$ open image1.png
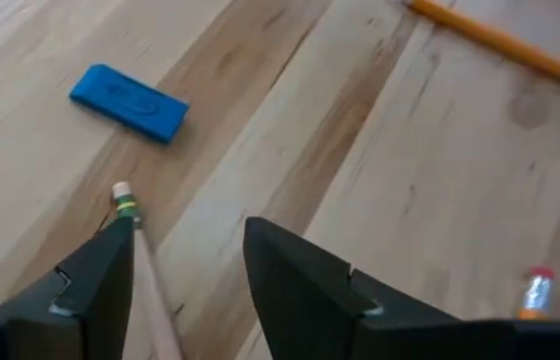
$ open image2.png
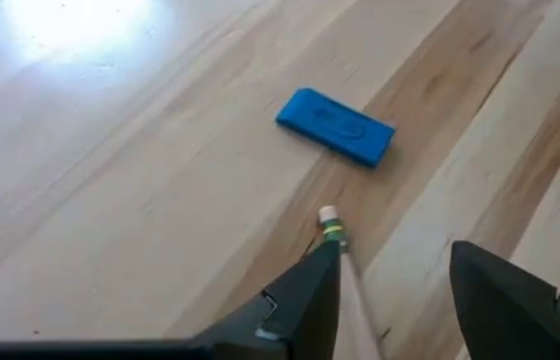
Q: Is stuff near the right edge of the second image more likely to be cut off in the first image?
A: no
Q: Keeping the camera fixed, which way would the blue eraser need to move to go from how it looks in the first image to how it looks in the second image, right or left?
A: right
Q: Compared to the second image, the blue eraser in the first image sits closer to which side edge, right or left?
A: left
